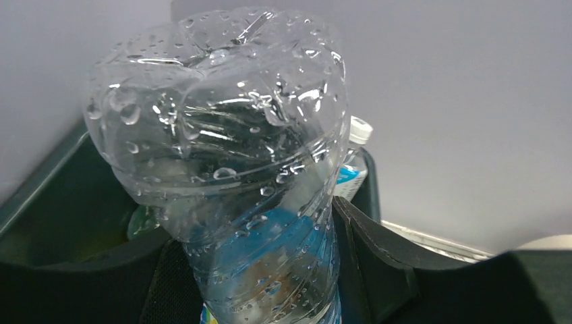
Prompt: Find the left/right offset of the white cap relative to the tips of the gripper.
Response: right: 7.7 cm

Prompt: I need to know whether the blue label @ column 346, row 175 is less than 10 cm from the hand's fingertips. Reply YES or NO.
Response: NO

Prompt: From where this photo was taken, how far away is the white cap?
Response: 28.0 cm

